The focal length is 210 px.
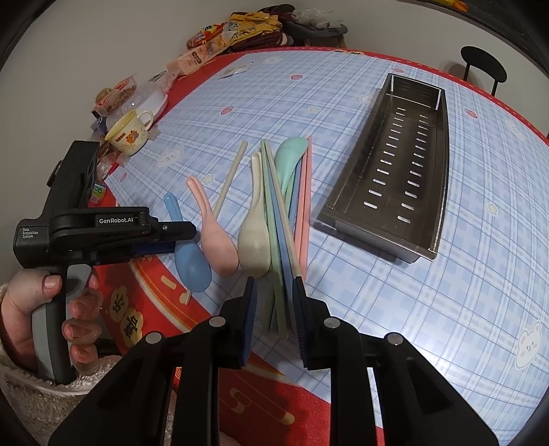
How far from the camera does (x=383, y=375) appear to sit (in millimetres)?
52

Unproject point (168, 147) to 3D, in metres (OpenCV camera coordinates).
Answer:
(-0.205, -0.158, 0.357)

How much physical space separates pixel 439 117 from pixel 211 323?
0.349m

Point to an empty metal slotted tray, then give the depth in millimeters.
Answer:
(442,164), 146 millimeters

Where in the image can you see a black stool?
(484, 69)

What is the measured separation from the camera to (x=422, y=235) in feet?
0.498

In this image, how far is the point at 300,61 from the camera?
387mm

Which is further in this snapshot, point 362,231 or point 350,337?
point 362,231

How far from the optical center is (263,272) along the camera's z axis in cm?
19.0

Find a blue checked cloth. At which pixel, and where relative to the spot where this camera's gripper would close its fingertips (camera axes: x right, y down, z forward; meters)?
[446,308], offset (0.150, 0.034, -0.001)

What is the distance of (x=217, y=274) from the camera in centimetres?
20.8

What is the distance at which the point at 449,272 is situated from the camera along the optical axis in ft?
0.460

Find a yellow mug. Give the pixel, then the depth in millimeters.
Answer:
(128, 136), 358 millimeters

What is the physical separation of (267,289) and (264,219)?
0.066 metres

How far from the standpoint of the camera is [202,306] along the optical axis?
197mm

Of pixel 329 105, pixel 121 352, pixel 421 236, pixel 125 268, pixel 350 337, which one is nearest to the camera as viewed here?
pixel 350 337

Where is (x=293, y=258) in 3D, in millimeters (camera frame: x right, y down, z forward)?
(18, 26, 182)

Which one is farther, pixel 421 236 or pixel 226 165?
pixel 226 165

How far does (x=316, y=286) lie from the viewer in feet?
0.576

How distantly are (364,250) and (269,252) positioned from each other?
0.283 feet

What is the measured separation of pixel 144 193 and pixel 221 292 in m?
0.242
